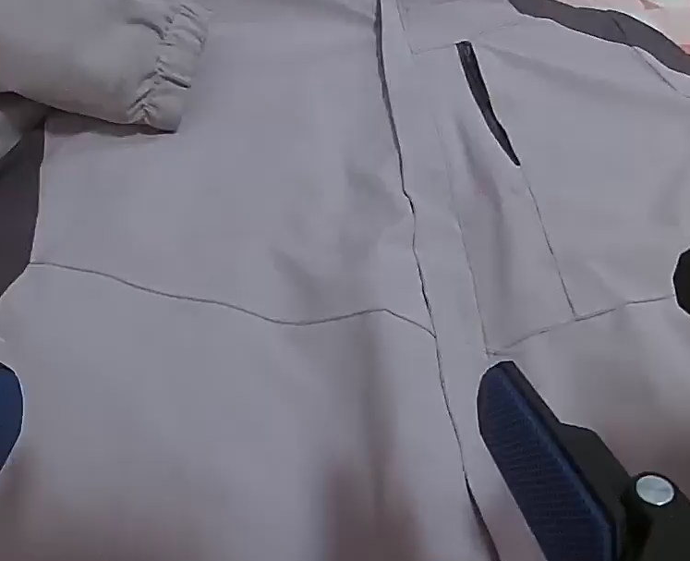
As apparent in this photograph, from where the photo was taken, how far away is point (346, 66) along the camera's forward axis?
35.3 centimetres

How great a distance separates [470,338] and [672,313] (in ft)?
0.338

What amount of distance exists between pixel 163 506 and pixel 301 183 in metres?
0.169

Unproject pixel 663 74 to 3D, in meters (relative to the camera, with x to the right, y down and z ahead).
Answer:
(0.250, -0.144, 0.365)

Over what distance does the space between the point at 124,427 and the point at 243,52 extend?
0.267m

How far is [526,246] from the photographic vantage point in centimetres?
25.9

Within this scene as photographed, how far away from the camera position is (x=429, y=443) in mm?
192

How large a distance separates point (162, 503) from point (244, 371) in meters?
0.058

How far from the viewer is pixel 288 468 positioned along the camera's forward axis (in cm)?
18.4

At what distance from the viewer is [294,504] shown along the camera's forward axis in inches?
6.91

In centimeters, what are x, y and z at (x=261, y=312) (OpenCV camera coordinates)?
(-3.3, 1.3, 22.5)

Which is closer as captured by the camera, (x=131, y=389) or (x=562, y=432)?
(x=562, y=432)

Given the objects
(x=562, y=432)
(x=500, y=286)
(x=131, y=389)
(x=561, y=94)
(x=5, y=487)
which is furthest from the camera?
(x=561, y=94)

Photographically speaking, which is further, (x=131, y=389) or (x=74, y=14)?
(x=74, y=14)

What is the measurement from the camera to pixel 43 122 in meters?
0.278

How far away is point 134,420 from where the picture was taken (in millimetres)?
185

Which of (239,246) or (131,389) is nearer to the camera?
(131,389)

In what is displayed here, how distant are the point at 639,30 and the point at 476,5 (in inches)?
6.05

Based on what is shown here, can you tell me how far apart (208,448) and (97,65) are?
20.5cm

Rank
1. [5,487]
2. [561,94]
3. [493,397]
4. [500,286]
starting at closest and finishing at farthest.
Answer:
[493,397] → [5,487] → [500,286] → [561,94]

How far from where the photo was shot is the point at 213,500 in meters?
0.172

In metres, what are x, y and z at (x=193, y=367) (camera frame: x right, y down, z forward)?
(-0.055, 0.033, 0.204)

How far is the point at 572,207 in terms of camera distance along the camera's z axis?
27.6cm
